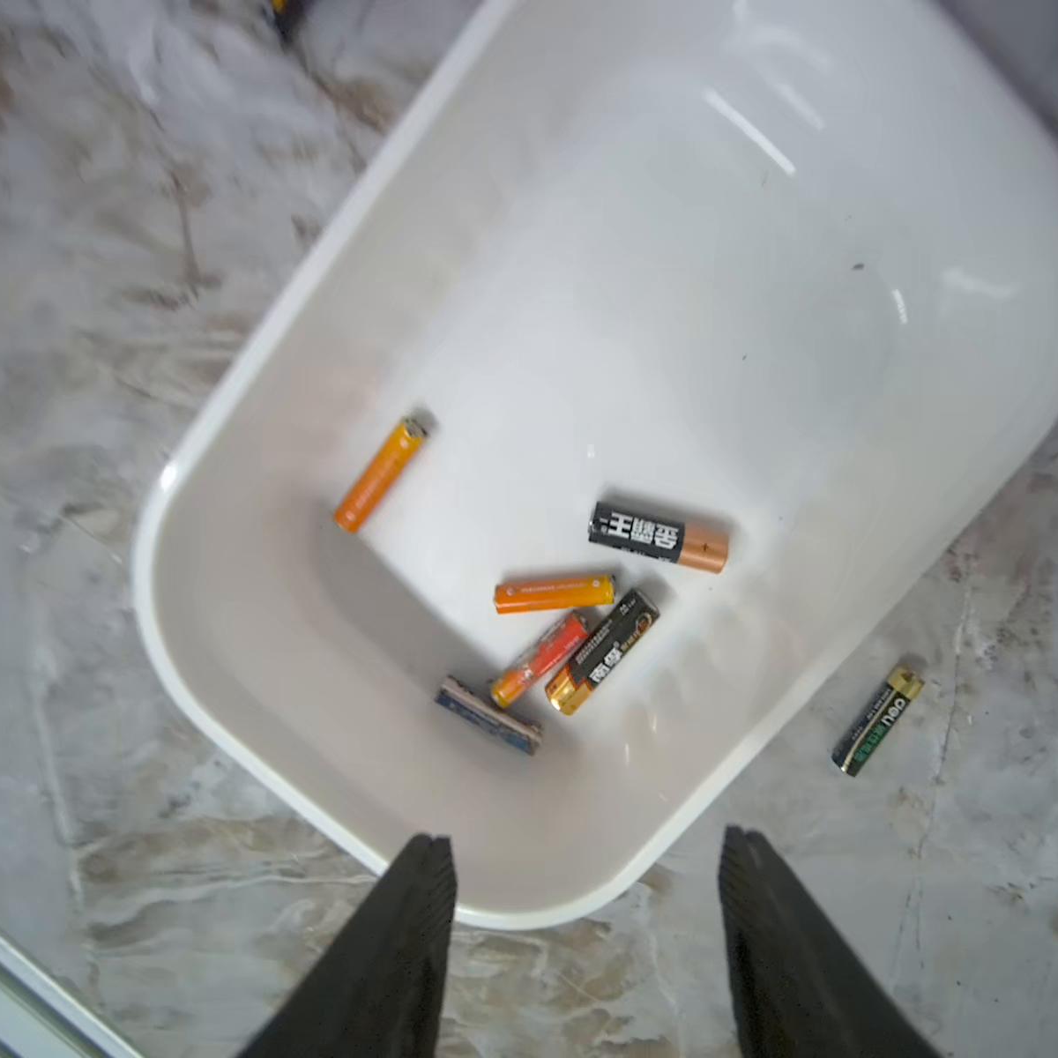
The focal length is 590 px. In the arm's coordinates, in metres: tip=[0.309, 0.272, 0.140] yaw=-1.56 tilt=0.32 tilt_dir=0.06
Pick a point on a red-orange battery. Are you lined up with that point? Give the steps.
Red-orange battery: at (562, 637)
Where the gripper would land: (598, 624)
Offset right in the picture: about -0.013 m
Offset up in the picture: about -0.005 m
Picture right, in the arm's axes = (cos(yaw), sin(yaw)) = (cos(-1.56), sin(-1.56)) = (0.011, -1.000)
Picture up, in the arm's axes = (-sin(yaw), cos(yaw)) = (1.000, 0.011)
Move = offset right * picture right + offset up * picture up = -0.013 * (0.011, -1.000) + (-0.005) * (1.000, 0.011) = (-0.005, 0.013) m
New position = tip + move = (0.309, 0.272) + (-0.005, 0.013) = (0.304, 0.285) m
Length of the move = sqrt((-0.005)^2 + 0.013^2) = 0.014 m
Lined up (within 0.02 m)? 0.014 < 0.02, so yes
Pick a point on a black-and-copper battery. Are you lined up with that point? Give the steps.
Black-and-copper battery: at (633, 614)
Where the gripper would land: (598, 624)
Offset right in the picture: about 0.012 m
Offset up in the picture: about 0.004 m
Picture right, in the arm's axes = (cos(yaw), sin(yaw)) = (cos(-1.56), sin(-1.56)) = (0.011, -1.000)
Picture up, in the arm's axes = (-sin(yaw), cos(yaw)) = (1.000, 0.011)
Move = offset right * picture right + offset up * picture up = 0.012 * (0.011, -1.000) + 0.004 * (1.000, 0.011) = (0.004, -0.012) m
New position = tip + move = (0.309, 0.272) + (0.004, -0.012) = (0.313, 0.260) m
Length of the move = sqrt(0.004^2 + (-0.012)^2) = 0.013 m
Lined up (within 0.02 m)? 0.013 < 0.02, so yes
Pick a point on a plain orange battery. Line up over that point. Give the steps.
Plain orange battery: at (522, 597)
Where the gripper would land: (598, 624)
Offset right in the picture: about -0.028 m
Offset up in the picture: about 0.009 m
Picture right, in the arm's axes = (cos(yaw), sin(yaw)) = (cos(-1.56), sin(-1.56)) = (0.011, -1.000)
Picture up, in the arm's axes = (-sin(yaw), cos(yaw)) = (1.000, 0.011)
Move = offset right * picture right + offset up * picture up = -0.028 * (0.011, -1.000) + 0.009 * (1.000, 0.011) = (0.009, 0.028) m
New position = tip + move = (0.309, 0.272) + (0.009, 0.028) = (0.318, 0.300) m
Length of the move = sqrt(0.009^2 + 0.028^2) = 0.029 m
Lined up already (within 0.02 m)? 0.029 >= 0.02, so no
